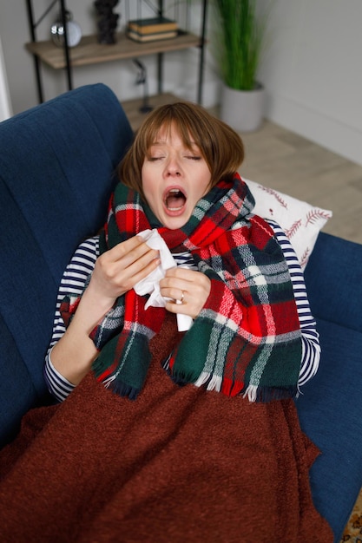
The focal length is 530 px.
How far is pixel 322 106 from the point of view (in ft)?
10.8

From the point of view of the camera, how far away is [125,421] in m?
1.05

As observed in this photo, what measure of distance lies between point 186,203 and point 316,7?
7.97 ft

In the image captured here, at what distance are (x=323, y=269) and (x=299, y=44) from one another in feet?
7.31

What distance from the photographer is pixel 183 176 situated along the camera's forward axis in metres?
1.21

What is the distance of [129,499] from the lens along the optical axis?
0.90 metres

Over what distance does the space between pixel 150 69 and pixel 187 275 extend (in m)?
2.81

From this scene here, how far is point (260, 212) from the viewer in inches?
62.1

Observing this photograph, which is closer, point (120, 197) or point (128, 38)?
point (120, 197)

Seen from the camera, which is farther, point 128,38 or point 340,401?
point 128,38

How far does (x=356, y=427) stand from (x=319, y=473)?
0.17m

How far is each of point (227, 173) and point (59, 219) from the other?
42cm

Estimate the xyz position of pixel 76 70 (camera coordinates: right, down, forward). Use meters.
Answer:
(-0.64, -1.23, 3.24)

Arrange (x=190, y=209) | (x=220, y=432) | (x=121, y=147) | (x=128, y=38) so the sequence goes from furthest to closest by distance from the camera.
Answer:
1. (x=128, y=38)
2. (x=121, y=147)
3. (x=190, y=209)
4. (x=220, y=432)

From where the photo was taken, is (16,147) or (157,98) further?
(157,98)

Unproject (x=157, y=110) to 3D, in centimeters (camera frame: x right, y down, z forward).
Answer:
(-5, -38, 123)

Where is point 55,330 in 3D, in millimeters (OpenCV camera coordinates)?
(-286, 135, 1200)

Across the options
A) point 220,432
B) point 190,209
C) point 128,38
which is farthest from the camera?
point 128,38

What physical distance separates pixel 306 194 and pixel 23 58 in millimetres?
1752

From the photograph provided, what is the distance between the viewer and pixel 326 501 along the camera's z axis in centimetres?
110

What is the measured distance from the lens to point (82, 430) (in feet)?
3.35

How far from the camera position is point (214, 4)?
3.33 meters

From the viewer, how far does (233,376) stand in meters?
1.12
